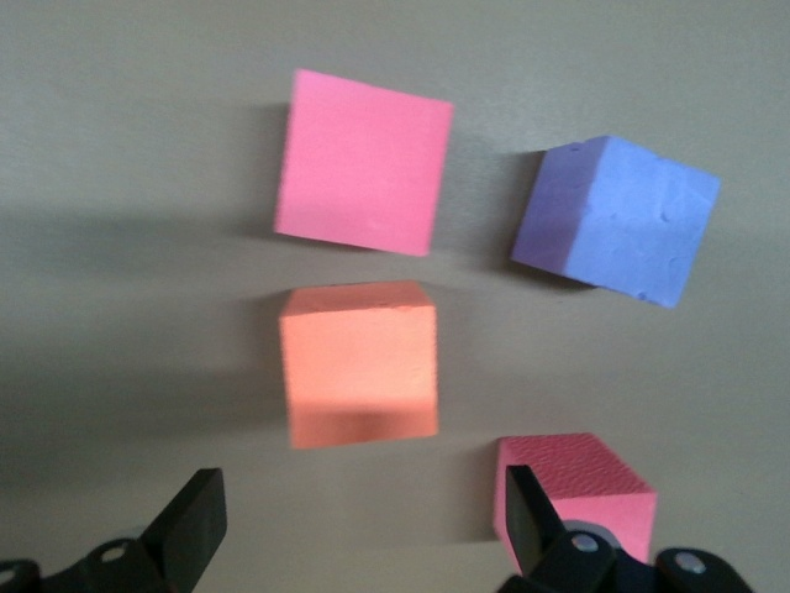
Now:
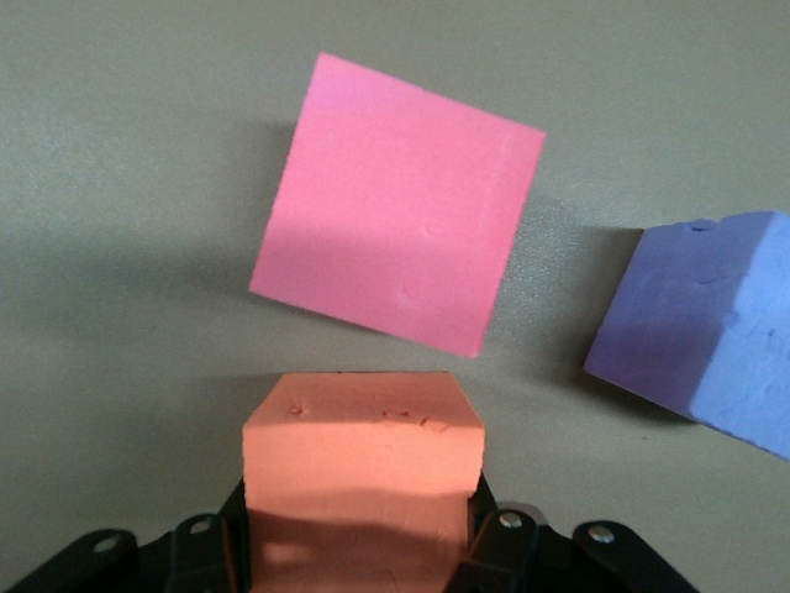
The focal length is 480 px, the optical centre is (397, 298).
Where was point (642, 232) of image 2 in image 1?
[544, 153]
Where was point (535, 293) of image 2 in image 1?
[470, 208]
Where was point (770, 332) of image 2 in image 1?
[612, 216]
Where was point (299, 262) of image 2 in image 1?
[305, 210]
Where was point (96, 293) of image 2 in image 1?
[153, 249]
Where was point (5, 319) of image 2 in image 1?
[92, 277]
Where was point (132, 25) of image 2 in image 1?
[140, 40]
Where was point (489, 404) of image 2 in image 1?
[446, 292]
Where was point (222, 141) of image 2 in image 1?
[225, 123]
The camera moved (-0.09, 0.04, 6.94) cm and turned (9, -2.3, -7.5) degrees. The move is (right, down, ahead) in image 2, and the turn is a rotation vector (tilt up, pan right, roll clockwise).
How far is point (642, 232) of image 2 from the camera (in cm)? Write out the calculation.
Same point in image 1: (544, 153)
Lens distortion: small
Without the rotation = (544, 153) rotated by (-9, 2.3, 7.5) degrees = (573, 252)
Shift in x = 573 - 642 = -69 px
Pixels from centre = 573 - 397 = 176 px
Depth = (focal length * move right - pixels from centre * move ahead) / shift = (480 * (-0.09) - 176 * 6.94) / (-69) = (-43.2 - 1221.44) / (-69) = -1264.64 / (-69) = 18.3 cm
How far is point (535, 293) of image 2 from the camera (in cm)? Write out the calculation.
Same point in image 1: (470, 208)
Lens distortion: small
Without the rotation = (470, 208) rotated by (-9, 2.3, 7.5) degrees = (495, 295)
Shift in x = 495 - 535 = -40 px
Pixels from centre = 495 - 397 = 98 px
Depth = (focal length * move right - pixels from centre * move ahead) / shift = (480 * (-0.09) - 98 * 6.94) / (-40) = (-43.2 - 680.12) / (-40) = -723.32 / (-40) = 18.1 cm
